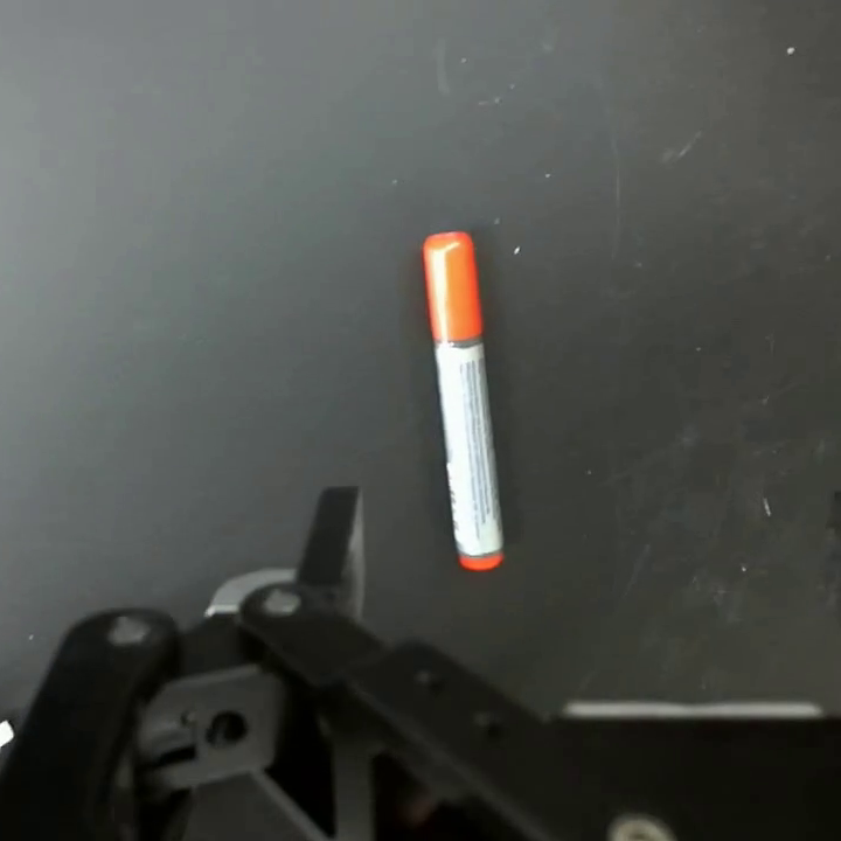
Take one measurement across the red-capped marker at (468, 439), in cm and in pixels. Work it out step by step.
True size ≈ 13.2 cm
Edges: (446, 232), (483, 570)
Size in pixels = sqrt((483 - 446)^2 + (570 - 232)^2) = 340 px
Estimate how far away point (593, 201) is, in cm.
31.7
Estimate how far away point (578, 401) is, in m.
0.34
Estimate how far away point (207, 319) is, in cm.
30.8
